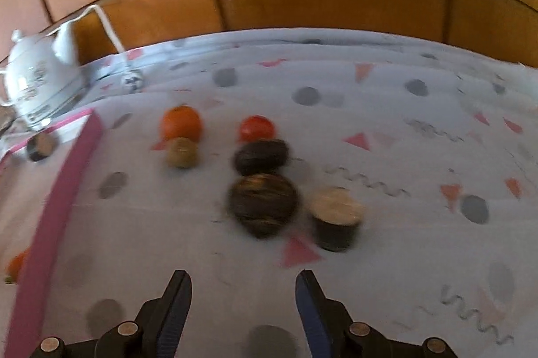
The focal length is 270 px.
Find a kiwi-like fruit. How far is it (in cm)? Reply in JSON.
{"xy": [182, 154], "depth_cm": 21.0}
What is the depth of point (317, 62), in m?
0.267
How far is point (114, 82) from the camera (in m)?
0.399
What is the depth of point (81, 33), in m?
0.403
